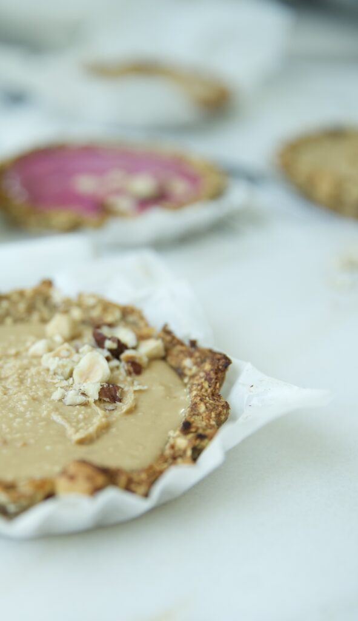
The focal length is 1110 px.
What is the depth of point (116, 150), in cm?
59.9
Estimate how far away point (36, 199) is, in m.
0.536
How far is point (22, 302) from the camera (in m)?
0.436
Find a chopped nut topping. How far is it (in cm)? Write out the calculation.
Position in the image: (92, 369)
Edges: (73, 376), (107, 362)
Size in pixels = sqrt((107 - 73)**2 + (376 - 362)**2) = 37 px
Physical size ~ 1.3 cm
Depth = focal length * physical size / size in pixels = 1110 * 1.3 / 37 = 39.0 cm
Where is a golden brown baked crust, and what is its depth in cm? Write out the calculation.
Position in the image: (176, 75)
Edges: (88, 65), (229, 95)
Size in pixels = sqrt((229 - 88)**2 + (95 - 65)**2) = 144 px
Physical size ~ 9.3 cm
Depth = focal length * physical size / size in pixels = 1110 * 9.3 / 144 = 71.7 cm
